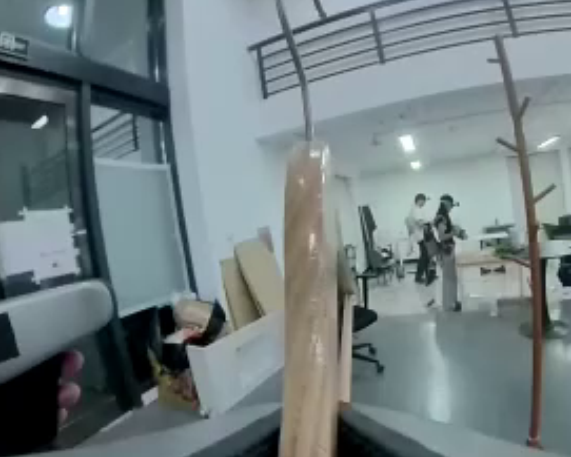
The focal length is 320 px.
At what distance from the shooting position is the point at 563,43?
2.730 metres

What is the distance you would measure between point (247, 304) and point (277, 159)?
2364 millimetres

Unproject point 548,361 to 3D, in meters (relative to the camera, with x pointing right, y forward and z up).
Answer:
(2.099, 1.948, -1.058)

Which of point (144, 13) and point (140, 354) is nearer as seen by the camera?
point (140, 354)

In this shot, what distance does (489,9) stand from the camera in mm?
3168

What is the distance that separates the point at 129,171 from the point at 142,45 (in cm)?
162.1

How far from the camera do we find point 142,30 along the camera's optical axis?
3.365 meters

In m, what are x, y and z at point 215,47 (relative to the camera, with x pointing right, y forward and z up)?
(-0.916, 3.809, 2.313)

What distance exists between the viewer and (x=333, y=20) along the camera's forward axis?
158.43 inches

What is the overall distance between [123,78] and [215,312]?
8.045ft

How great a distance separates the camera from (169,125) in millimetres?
3438

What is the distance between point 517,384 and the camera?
1.796 metres

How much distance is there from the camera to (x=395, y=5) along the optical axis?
3.698 meters

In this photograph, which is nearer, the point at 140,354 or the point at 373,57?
the point at 140,354

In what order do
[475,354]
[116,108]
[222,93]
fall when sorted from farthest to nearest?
[222,93], [116,108], [475,354]

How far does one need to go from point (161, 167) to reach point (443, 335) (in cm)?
351.4

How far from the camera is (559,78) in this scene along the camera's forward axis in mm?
2920

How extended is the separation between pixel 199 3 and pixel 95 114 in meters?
2.023

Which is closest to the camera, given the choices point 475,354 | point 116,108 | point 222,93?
point 475,354

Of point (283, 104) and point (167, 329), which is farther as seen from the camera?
point (283, 104)

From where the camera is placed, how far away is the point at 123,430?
2.200 m

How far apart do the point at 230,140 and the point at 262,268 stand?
5.320ft

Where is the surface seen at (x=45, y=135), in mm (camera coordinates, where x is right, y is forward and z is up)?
(-1972, 2293, 769)
